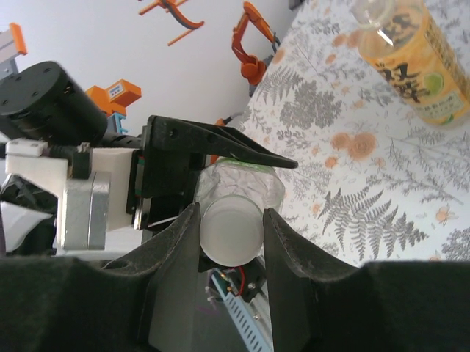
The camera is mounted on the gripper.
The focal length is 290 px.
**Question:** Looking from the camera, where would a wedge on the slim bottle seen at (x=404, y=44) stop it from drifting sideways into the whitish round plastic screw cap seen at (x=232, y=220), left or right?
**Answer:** left

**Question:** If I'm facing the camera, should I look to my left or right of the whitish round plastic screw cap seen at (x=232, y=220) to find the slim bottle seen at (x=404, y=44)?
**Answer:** left

